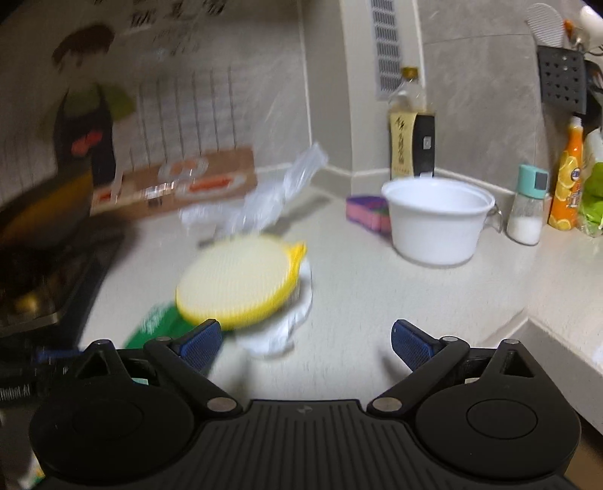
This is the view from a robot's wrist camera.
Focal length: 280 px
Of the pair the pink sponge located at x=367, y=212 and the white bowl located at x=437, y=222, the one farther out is the pink sponge.
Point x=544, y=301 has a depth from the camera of 223 mm.
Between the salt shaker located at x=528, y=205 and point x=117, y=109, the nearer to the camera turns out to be the salt shaker located at x=528, y=205.
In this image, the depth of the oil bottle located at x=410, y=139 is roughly 445 mm.
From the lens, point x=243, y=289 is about 215 mm away.
